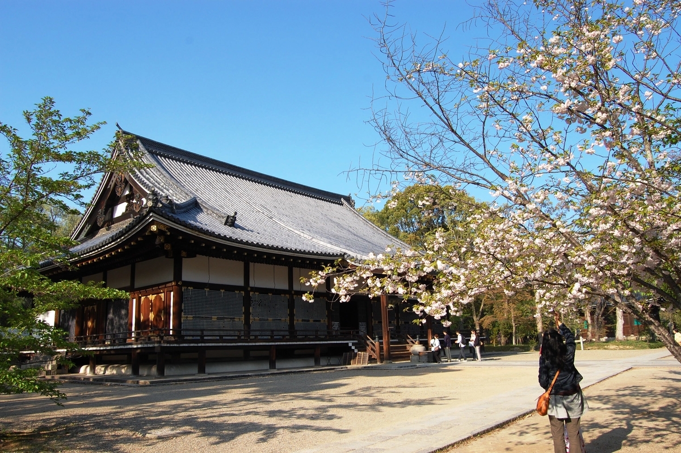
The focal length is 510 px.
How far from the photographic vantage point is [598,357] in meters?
22.3

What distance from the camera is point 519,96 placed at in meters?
6.23

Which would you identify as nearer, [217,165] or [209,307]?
[209,307]

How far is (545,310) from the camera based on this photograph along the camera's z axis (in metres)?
7.29

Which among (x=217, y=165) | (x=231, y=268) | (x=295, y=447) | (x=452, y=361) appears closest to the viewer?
(x=295, y=447)

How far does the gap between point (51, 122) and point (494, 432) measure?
836 centimetres

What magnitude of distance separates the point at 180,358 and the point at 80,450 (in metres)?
11.0

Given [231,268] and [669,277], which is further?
[231,268]

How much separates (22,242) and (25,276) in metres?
1.75

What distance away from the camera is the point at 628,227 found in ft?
17.0

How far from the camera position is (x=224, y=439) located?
279 inches

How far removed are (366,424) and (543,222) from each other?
4.09 metres

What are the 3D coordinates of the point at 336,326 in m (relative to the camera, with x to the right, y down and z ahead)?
(-0.16, 4.36, 22.33)

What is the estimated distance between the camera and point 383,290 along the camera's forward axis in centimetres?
766

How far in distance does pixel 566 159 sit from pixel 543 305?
96.5 inches

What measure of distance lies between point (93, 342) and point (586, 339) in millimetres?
38135

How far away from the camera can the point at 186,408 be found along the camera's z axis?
9906mm

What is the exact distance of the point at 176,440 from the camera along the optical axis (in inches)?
276

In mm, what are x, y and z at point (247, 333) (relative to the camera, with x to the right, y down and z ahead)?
(-3239, 3734, 17906)

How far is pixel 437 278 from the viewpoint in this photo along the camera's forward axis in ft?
23.9

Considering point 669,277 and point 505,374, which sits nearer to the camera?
point 669,277

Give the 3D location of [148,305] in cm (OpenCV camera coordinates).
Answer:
(-671, 277, 1792)

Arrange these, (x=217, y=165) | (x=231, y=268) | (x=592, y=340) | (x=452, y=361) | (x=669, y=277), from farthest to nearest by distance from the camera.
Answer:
(x=592, y=340) > (x=217, y=165) > (x=452, y=361) > (x=231, y=268) > (x=669, y=277)
